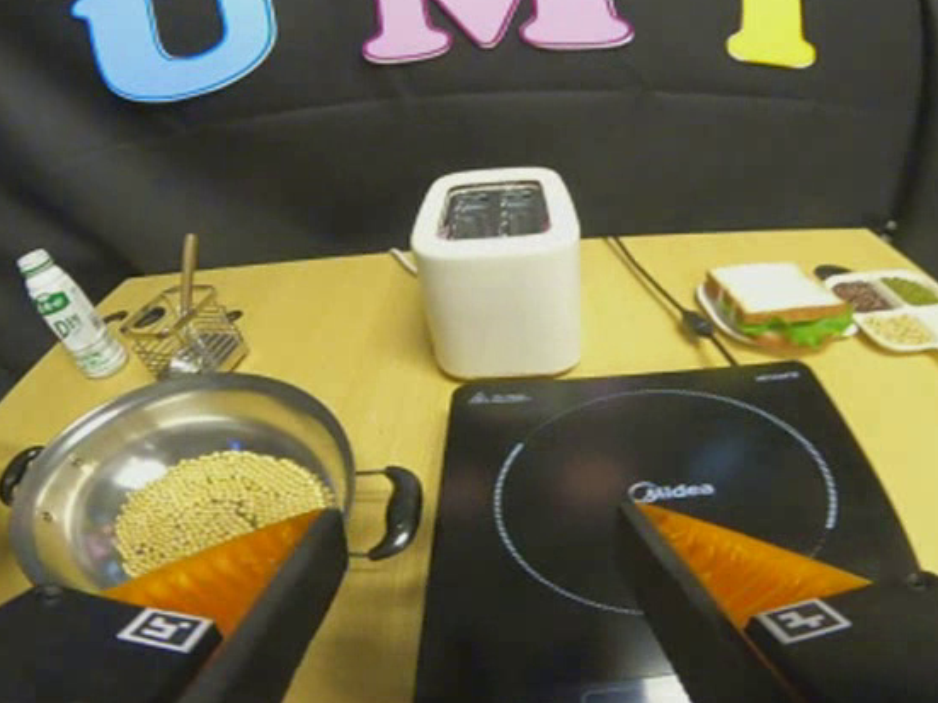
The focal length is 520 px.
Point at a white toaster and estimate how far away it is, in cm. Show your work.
Pixel: (497, 268)
Opposite edges: (416, 273), (581, 273)
Apparent size = 581 - 416 = 165 px
Physical size ≈ 11.8 cm
Distance from the camera = focal length · physical size / apparent size = 520 · 11.8 / 165 = 37.2 cm
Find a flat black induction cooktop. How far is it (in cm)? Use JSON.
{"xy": [559, 540], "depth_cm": 25.0}
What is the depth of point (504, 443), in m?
0.32
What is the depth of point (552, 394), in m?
0.36
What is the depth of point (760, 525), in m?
0.23
